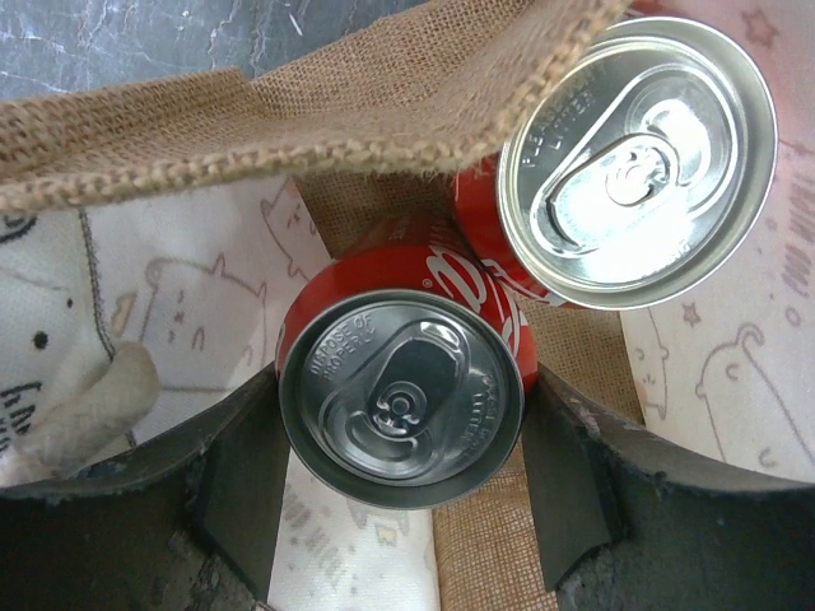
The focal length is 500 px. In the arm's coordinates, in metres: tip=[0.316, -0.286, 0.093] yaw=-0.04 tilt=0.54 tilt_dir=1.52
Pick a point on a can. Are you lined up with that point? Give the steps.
Can: pixel (405, 359)
Going straight down, the gripper lands at: (407, 368)
Gap right in the image ≈ 0.000 m
Gap up in the image ≈ 0.023 m
Image right, in the arm's axes = (cos(yaw), sin(yaw)) = (cos(-0.04), sin(-0.04)) = (0.999, -0.040)
Image up, in the arm's axes = (-sin(yaw), cos(yaw)) = (0.040, 0.999)
Move = gap right × image right + gap up × image up = 0.000 × (0.999, -0.040) + 0.023 × (0.040, 0.999) = (0.001, 0.023) m
Goal = tip + move = (0.316, -0.286) + (0.001, 0.023) = (0.317, -0.263) m
Distance to move = √(0.001² + 0.023²) = 0.023 m
Lined up (within 0.02 m)? 0.023 ≥ 0.02, so no
